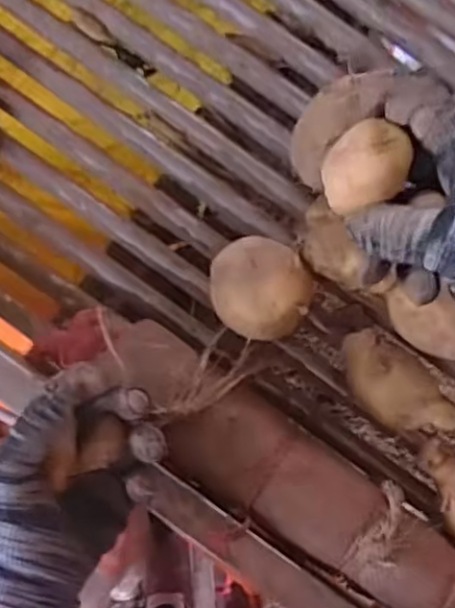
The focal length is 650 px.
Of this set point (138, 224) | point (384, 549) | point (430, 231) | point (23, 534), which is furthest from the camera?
point (138, 224)

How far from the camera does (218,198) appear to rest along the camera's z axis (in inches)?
19.50

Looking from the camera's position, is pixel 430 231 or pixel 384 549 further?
pixel 384 549

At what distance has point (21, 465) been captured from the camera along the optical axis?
0.329 metres

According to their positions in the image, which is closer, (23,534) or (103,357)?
(23,534)

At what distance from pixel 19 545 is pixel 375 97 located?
0.900ft

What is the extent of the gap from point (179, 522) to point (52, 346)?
0.467ft

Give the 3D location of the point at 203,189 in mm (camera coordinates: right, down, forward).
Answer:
(-17, -79, 497)

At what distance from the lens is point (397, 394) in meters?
0.421

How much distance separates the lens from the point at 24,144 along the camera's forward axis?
1.651ft

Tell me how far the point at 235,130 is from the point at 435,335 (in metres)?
0.214

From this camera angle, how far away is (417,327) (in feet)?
1.362

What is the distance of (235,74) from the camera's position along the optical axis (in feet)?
1.710

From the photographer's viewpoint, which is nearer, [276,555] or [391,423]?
[276,555]

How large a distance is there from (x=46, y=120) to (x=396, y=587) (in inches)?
16.01

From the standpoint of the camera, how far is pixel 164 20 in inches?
20.73

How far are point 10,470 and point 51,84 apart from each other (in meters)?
0.305

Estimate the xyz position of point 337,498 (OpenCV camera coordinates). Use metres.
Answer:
(0.069, 0.123, 0.388)

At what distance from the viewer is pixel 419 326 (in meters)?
0.414

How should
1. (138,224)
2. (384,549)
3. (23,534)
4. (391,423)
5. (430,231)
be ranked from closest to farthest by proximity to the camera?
1. (430,231)
2. (23,534)
3. (384,549)
4. (391,423)
5. (138,224)

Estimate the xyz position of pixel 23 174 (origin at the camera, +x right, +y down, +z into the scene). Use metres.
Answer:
(-0.145, -0.088, 0.498)

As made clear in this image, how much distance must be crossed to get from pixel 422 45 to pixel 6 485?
0.432m

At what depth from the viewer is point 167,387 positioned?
41.0 cm
